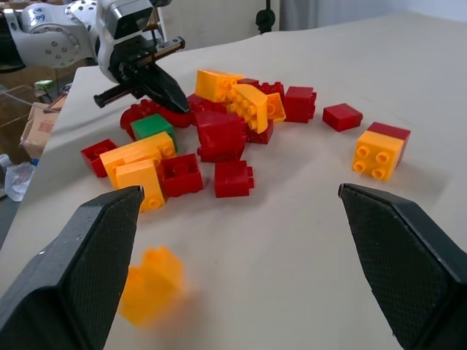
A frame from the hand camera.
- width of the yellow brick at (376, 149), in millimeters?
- 33 millimeters
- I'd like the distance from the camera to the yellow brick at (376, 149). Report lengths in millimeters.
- 227 millimeters
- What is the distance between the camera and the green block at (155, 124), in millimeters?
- 283 millimeters
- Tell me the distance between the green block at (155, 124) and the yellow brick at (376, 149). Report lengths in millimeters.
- 200 millimeters
